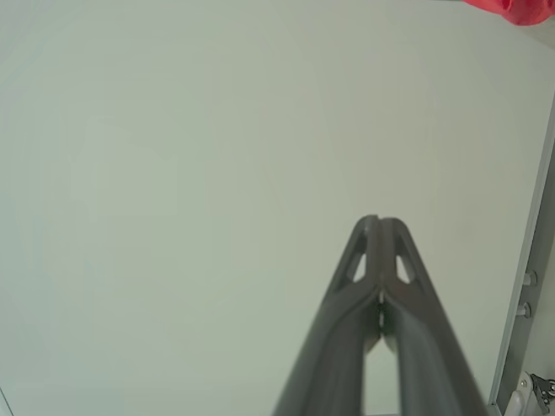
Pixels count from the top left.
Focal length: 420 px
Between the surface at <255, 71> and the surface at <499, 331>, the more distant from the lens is the surface at <499, 331>.
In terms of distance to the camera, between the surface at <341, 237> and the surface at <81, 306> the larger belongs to the surface at <81, 306>.
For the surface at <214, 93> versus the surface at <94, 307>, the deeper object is the surface at <94, 307>.
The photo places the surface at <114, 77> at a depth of 0.739 metres.
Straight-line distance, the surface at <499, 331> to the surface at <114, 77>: 0.932 metres.
